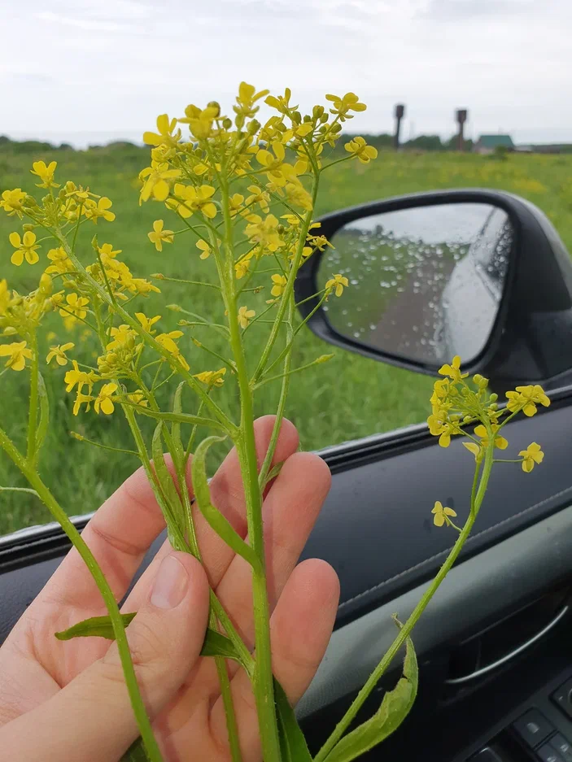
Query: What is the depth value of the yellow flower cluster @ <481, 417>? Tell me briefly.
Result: The depth is 30.5 cm.
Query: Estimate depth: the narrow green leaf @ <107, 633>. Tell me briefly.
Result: 28.7 cm or so.
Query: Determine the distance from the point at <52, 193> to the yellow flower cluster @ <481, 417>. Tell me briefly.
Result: My estimate is 14.0 cm.
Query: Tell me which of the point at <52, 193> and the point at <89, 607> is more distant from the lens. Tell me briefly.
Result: The point at <89, 607> is further.
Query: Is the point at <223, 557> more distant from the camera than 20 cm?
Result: Yes
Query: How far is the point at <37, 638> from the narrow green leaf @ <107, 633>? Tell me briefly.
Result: It comes to 10.7 cm.
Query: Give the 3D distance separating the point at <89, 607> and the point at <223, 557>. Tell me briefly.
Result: That's roughly 5.6 cm.
